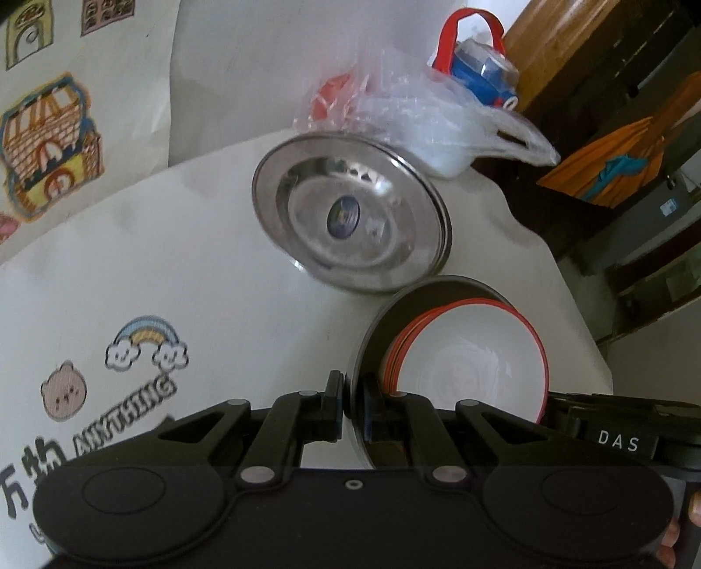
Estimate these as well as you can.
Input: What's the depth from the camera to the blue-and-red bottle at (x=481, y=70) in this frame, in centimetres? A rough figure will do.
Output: 23cm
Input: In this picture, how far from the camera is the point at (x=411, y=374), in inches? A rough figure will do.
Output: 6in
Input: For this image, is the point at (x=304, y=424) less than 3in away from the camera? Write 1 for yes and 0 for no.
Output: 0
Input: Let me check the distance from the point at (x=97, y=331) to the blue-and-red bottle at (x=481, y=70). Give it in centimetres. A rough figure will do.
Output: 38cm
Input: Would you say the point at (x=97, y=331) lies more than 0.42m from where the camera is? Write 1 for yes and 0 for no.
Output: 0
